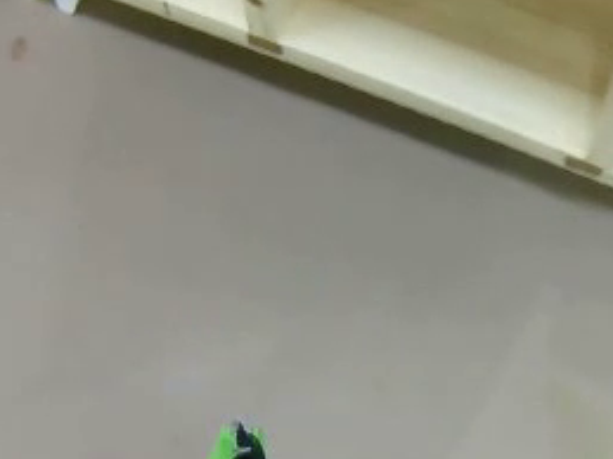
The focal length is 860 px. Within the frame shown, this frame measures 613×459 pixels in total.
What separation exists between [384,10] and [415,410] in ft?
0.73

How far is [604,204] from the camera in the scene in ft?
1.64

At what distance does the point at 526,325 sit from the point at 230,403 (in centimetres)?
17.4

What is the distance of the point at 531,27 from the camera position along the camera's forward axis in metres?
0.46

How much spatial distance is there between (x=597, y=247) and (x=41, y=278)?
1.095 ft

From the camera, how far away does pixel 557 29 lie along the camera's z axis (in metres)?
0.46

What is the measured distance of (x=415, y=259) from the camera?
19.50 inches

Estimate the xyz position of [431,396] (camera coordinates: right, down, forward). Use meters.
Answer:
(0.068, 0.093, 0.471)

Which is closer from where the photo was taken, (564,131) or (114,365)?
(564,131)

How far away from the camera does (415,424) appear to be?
1.531 feet

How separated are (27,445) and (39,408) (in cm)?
2.3

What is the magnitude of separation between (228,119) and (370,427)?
0.20 meters

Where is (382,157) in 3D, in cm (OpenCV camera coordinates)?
(4.5, -4.3, 51.5)

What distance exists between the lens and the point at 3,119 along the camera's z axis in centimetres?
53.5

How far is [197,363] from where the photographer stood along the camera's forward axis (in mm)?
483

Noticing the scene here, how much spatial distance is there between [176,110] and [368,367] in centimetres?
19.8

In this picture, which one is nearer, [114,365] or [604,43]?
[604,43]

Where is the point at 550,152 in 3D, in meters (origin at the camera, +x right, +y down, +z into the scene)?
(0.128, -0.041, 0.439)

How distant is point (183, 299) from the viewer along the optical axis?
49.5 cm

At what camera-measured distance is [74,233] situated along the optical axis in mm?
509

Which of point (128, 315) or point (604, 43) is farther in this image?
point (128, 315)
